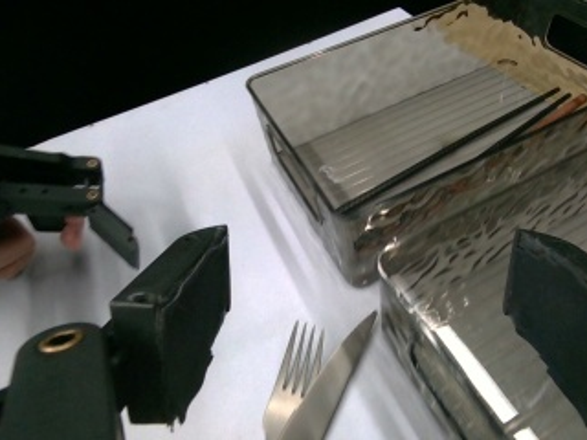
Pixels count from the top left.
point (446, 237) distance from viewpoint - 19.8 centimetres
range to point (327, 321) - 24.8 centimetres
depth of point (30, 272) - 32.1 centimetres
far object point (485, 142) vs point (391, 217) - Point (485, 142)
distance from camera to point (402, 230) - 22.1 centimetres
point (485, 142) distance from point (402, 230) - 14.9 centimetres
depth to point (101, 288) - 29.9 centimetres
